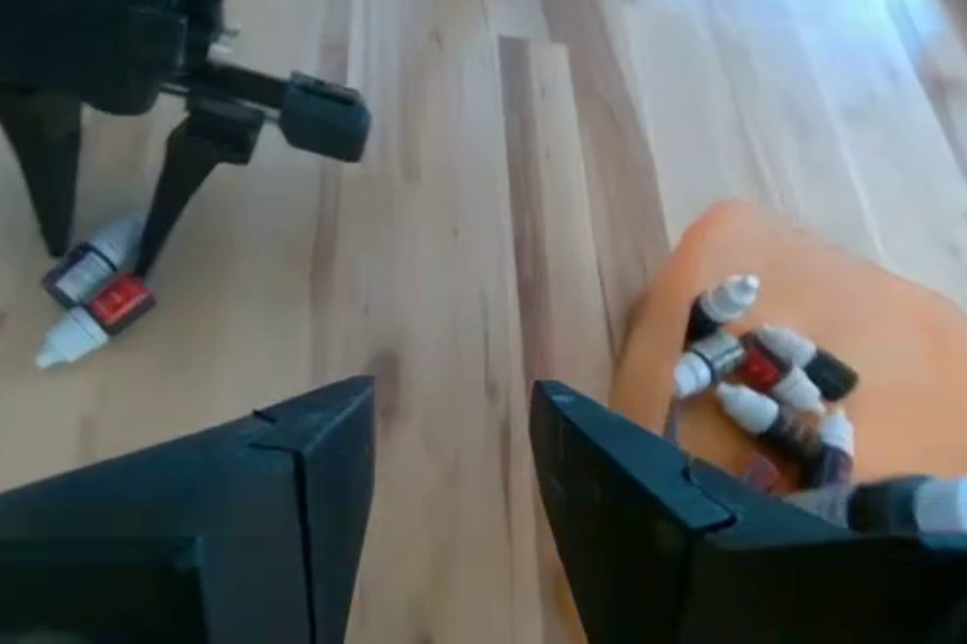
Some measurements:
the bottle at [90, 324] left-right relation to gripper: left
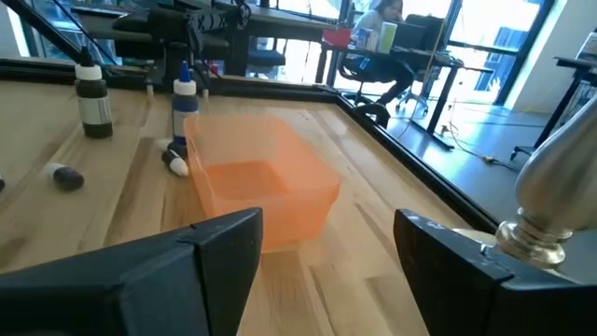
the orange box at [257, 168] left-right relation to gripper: left
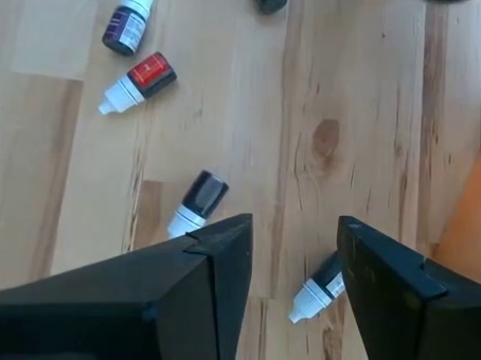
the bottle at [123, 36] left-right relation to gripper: left
